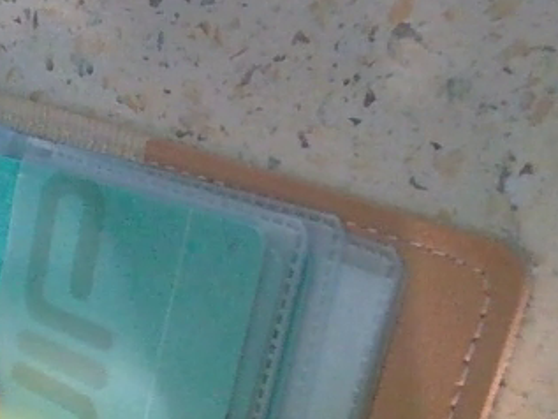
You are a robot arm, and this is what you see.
What's the spatial distance between the salmon-pink bifold wallet at column 439, row 331 and pixel column 426, row 117 in m? Roughly is fine.
0.03 meters
Please compute the straight-line distance between pixel column 263, row 58 and pixel column 442, row 257.
a: 0.07 meters
b: 0.04 meters
b
camera to the salmon-pink bifold wallet at column 439, row 331 distance pls
a: 0.17 meters
b: 0.04 meters
c: 0.09 meters
c
Is the gap between the camera and pixel column 48, row 349 smaller than 0.09 meters?
a: No
b: Yes
a
i need the depth for pixel column 442, row 257
a: 0.04 meters
b: 0.09 meters
b
In this image, is pixel column 469, row 404 over 0.06 meters away from the camera?
a: No
b: Yes
b
What distance separates pixel column 263, row 58 from the camera?
a: 0.15 meters
b: 0.07 meters
c: 0.10 meters
d: 0.04 meters
c
Would pixel column 426, row 117 be farther from the viewpoint than pixel column 30, row 191?
a: Yes
b: No
b
